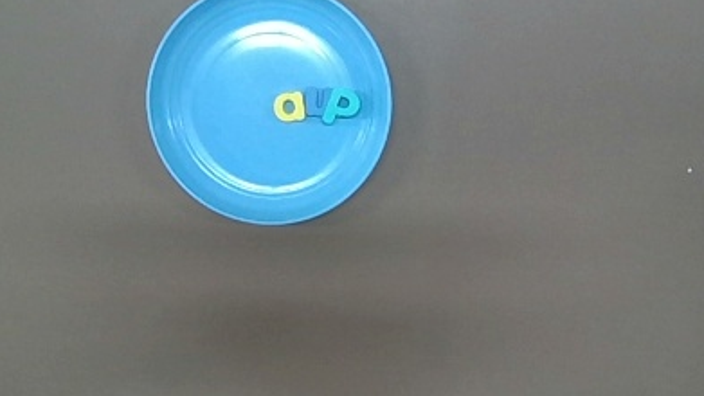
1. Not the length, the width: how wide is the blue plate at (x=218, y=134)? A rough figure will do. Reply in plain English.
The blue plate at (x=218, y=134) has a width of 20 centimetres.
